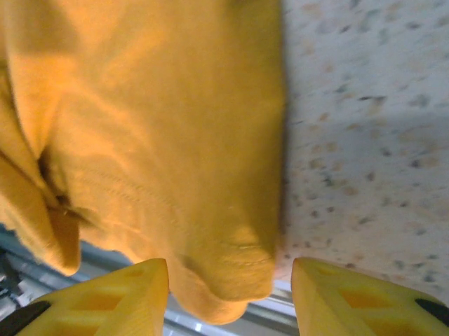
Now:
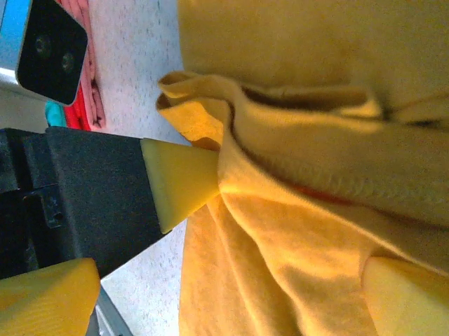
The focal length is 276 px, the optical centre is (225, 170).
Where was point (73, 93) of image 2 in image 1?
out of view
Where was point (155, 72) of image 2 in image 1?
out of view
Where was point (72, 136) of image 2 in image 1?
moved
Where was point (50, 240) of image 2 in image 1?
out of view
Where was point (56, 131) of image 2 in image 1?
moved
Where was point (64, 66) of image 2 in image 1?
out of view
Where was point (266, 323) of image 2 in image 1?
out of view
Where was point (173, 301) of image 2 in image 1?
out of view
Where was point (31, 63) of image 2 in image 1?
out of view
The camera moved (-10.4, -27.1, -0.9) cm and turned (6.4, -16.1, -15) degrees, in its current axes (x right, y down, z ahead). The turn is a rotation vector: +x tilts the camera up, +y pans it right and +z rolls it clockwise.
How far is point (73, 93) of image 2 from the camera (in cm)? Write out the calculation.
Match in image 1: out of view, so can't triangulate
Depth ≈ 14.9 cm
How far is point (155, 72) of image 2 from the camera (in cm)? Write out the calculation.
Match in image 1: out of view, so can't triangulate
Depth ≈ 22.9 cm
